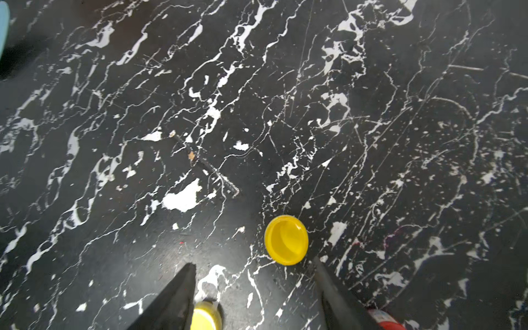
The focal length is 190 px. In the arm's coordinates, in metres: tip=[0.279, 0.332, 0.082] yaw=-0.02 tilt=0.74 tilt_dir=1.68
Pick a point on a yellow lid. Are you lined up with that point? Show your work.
Yellow lid: pixel (286, 239)
Where the gripper would land if it went straight down: (266, 251)
Error right in the image ~ 0.017 m
Error up in the image ~ 0.012 m
Image right, in the arm's axes = (cos(yaw), sin(yaw)) = (cos(-0.02), sin(-0.02)) = (1.000, -0.020)
Image up, in the arm's axes = (-sin(yaw), cos(yaw)) = (0.020, 1.000)
Move = error right * image right + error up * image up = 0.017 * (1.000, -0.020) + 0.012 * (0.020, 1.000) = (0.017, 0.012) m
New position = tip + move = (0.279, 0.332) + (0.017, 0.012) = (0.296, 0.344) m
Length of the move = sqrt(0.017**2 + 0.012**2) = 0.021 m
Lined up (within 0.02 m)? 0.021 >= 0.02, so no
